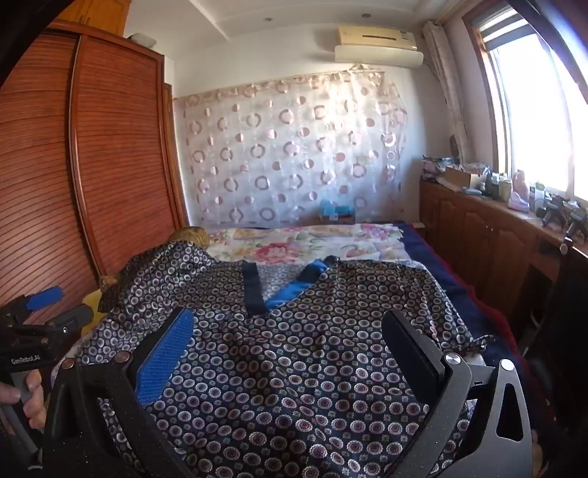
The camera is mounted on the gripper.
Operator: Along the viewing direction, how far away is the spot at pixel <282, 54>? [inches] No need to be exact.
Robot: approximately 63 inches
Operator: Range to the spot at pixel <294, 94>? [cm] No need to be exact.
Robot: approximately 174 centimeters
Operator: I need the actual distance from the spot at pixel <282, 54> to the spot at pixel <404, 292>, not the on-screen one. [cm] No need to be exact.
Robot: approximately 226 centimeters
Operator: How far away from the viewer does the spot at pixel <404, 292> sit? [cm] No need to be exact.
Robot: approximately 33 centimeters
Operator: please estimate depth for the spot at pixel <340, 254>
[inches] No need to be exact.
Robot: approximately 44 inches
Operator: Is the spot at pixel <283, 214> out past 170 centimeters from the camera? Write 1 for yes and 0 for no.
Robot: 1
